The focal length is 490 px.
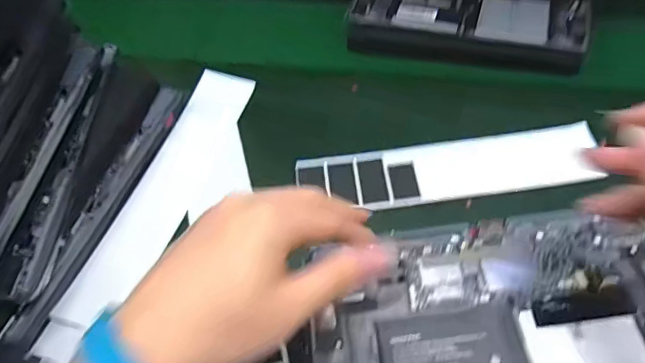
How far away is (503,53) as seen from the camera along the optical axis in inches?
19.38

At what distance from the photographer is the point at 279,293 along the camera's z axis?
0.236 m

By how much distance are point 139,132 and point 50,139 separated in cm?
8.5

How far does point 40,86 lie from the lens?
39.1cm

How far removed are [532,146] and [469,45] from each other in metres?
0.138

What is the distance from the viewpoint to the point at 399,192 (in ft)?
1.401

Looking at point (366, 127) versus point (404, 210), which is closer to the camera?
point (404, 210)

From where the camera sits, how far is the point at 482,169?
42.7cm

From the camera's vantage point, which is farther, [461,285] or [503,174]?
[503,174]

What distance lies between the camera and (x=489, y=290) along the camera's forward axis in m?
0.343

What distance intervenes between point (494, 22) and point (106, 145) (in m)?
0.404

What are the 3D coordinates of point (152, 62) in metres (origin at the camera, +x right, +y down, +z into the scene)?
(-0.167, -0.119, 0.498)

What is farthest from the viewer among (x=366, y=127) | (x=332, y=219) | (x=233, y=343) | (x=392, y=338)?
(x=366, y=127)

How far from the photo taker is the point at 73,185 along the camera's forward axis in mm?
412

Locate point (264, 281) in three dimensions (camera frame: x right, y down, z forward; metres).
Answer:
(-0.026, 0.046, 0.233)

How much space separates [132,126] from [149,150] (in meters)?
0.026

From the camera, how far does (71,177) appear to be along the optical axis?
414 mm

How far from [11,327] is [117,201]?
4.71 inches

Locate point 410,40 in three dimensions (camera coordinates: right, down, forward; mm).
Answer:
(96, -152, 520)

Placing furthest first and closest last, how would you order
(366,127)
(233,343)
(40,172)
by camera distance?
(366,127)
(40,172)
(233,343)

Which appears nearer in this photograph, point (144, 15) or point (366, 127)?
point (366, 127)

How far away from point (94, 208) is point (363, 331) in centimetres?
24.5

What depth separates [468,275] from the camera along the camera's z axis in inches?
13.85
